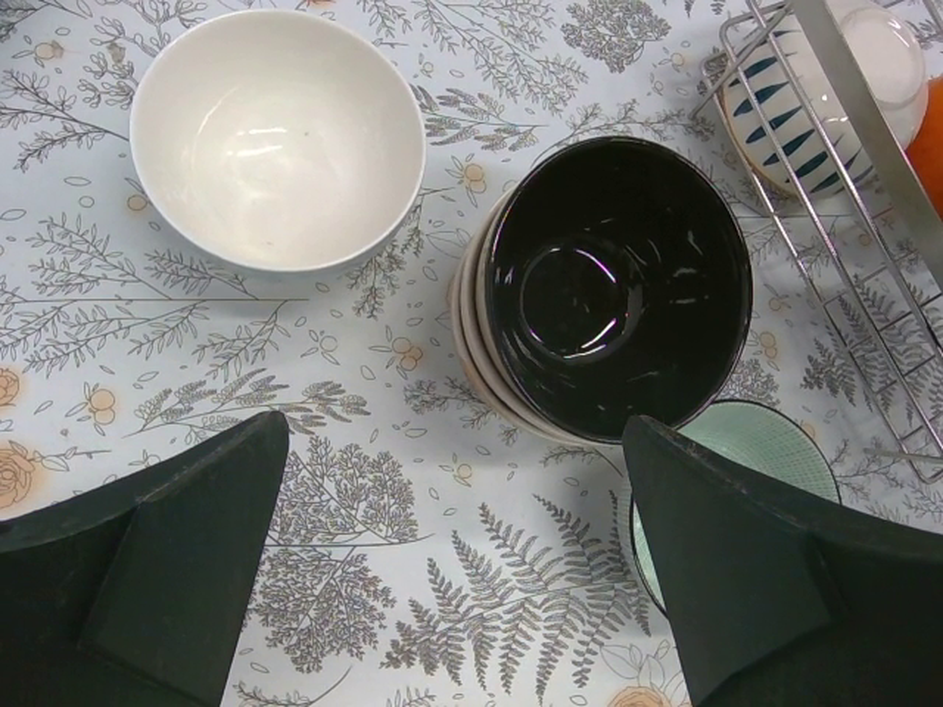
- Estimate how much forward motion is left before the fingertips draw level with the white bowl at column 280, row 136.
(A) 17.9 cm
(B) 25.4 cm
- A
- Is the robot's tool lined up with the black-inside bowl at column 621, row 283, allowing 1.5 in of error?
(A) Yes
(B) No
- B
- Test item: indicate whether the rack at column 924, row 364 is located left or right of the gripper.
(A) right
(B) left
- A
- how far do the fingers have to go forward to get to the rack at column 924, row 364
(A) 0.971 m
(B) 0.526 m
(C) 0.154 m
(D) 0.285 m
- C
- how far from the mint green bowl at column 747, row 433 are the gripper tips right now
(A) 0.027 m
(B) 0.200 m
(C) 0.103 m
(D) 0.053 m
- B
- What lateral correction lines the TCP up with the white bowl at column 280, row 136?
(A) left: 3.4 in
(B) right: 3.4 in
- A
